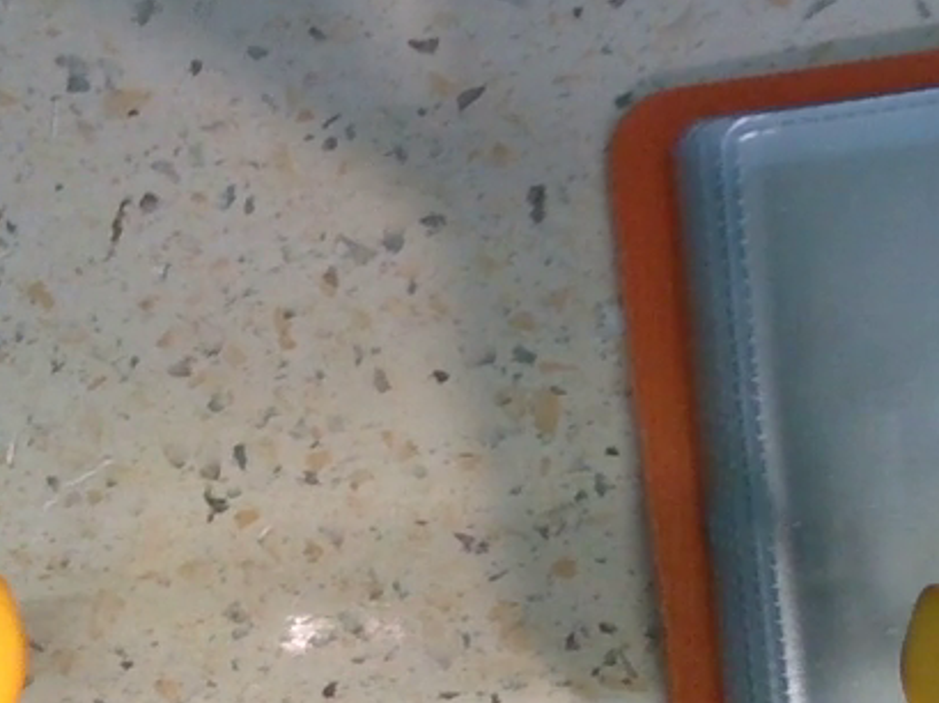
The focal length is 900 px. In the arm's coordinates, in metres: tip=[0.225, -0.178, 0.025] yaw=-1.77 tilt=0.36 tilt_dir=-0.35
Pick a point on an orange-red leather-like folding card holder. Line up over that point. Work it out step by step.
Orange-red leather-like folding card holder: at (650, 437)
Going straight down, the gripper lands at: (453, 567)
Gap right in the image ≈ 0.023 m
Gap up in the image ≈ 0.016 m
Image right, in the arm's axes = (cos(yaw), sin(yaw)) = (cos(-1.77), sin(-1.77)) = (-0.198, -0.980)
Image up, in the arm's axes = (-sin(yaw), cos(yaw)) = (0.980, -0.198)
Move = gap right × image right + gap up × image up = 0.023 × (-0.198, -0.980) + 0.016 × (0.980, -0.198) = (0.011, -0.026) m
New position = tip + move = (0.225, -0.178) + (0.011, -0.026) = (0.236, -0.204) m
Length of the move = √(0.011² + (-0.026)²) = 0.028 m
Lined up before the move (within 0.02 m)? 0.028 ≥ 0.02, so no
